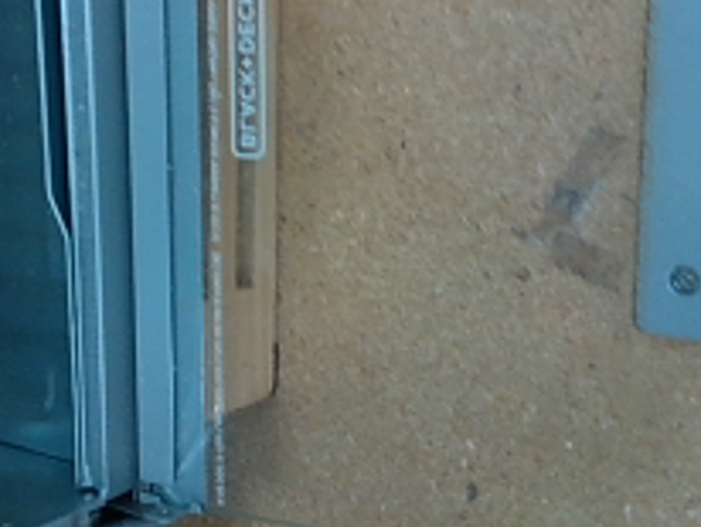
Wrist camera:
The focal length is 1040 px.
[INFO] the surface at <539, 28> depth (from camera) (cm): 31.8
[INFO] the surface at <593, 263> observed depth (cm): 32.0
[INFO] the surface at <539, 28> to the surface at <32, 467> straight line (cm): 21.7
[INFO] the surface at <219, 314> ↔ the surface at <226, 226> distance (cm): 2.9
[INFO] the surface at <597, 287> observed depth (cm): 32.1
